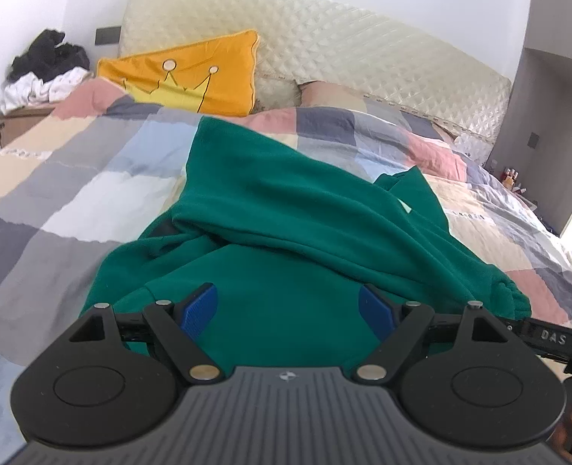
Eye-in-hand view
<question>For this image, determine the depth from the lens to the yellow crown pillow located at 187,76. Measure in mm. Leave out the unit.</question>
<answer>804</answer>
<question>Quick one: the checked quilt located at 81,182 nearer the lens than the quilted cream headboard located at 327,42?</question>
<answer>Yes</answer>
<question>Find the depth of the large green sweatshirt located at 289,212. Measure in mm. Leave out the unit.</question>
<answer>312</answer>
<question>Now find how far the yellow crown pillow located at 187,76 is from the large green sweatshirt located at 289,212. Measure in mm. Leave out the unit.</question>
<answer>773</answer>
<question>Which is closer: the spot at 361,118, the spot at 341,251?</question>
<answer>spot at 341,251</answer>
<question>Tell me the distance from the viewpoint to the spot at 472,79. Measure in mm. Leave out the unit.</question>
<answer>938</answer>
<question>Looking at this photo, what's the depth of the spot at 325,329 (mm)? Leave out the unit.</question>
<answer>223</answer>
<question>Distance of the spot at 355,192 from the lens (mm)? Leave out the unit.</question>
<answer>345</answer>
